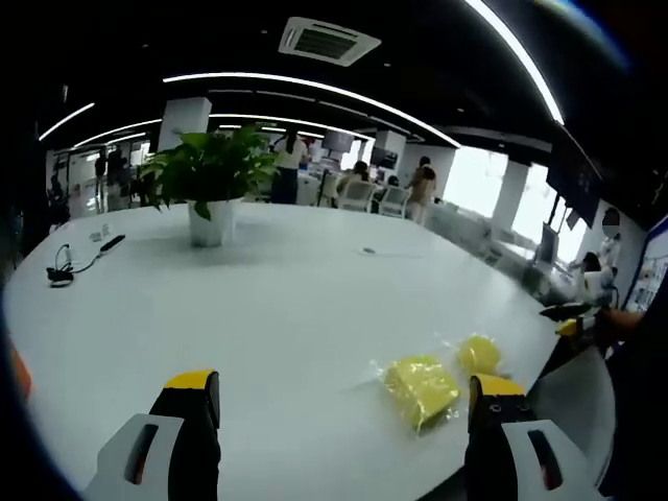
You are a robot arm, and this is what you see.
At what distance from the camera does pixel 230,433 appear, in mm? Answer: 160 millimeters.
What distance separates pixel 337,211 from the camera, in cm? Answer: 114.5 centimeters.
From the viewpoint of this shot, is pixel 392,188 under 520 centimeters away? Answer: Yes.
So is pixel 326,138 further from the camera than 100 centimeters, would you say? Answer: Yes.
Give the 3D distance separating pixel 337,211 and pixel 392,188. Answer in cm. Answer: 233.4 centimeters.
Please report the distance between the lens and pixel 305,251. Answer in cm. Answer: 59.5 centimeters.
